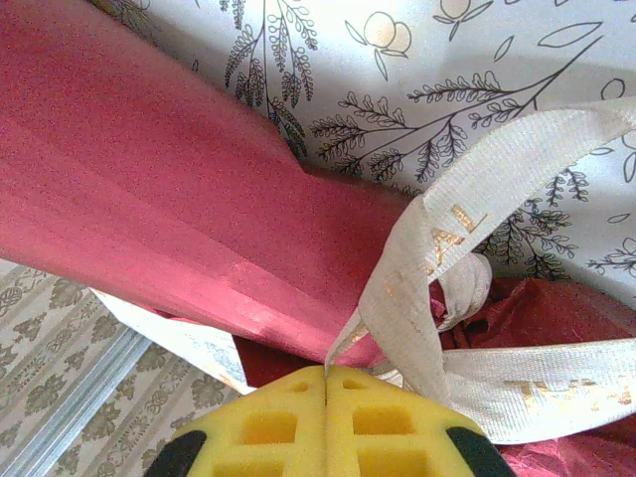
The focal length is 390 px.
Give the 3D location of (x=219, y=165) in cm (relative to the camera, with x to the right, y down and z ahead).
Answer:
(-2.7, -1.9, 10.2)

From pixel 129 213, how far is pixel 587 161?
12.0 centimetres

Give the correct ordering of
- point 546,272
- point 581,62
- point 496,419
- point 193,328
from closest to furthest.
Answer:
point 581,62
point 496,419
point 546,272
point 193,328

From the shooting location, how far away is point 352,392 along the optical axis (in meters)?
0.075

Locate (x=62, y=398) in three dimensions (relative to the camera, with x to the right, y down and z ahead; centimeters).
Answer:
(-45.3, 28.2, 67.2)

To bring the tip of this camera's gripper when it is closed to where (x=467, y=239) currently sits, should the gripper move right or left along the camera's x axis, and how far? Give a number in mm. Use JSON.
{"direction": "right", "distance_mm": 36}

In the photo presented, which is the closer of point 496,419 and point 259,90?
point 496,419

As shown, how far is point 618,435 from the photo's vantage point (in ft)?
0.364

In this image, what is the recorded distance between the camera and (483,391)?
107 mm

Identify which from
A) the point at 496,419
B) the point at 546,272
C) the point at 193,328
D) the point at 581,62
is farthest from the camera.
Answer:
the point at 193,328

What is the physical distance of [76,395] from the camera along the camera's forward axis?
2.285 feet

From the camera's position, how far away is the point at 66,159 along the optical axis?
92 mm

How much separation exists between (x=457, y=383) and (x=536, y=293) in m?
0.039

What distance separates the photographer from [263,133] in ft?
0.386

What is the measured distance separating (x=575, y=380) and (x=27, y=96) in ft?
0.501

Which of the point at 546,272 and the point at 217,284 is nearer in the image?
the point at 217,284

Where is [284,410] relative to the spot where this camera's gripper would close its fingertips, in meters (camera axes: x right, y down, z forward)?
(-0.008, -0.004, -0.023)

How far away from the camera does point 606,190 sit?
106 millimetres

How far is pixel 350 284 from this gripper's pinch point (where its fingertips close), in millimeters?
29

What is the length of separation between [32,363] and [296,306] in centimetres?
66.0

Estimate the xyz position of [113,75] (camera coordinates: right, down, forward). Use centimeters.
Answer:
(-5.4, -4.3, 10.0)

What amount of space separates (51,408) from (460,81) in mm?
819

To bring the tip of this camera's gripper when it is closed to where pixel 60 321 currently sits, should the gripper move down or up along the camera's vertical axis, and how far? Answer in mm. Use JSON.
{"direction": "down", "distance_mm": 94}

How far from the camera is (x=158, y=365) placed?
0.760 m

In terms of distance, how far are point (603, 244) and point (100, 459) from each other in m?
0.814

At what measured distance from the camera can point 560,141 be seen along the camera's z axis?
0.089m

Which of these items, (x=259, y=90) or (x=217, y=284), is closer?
(x=217, y=284)
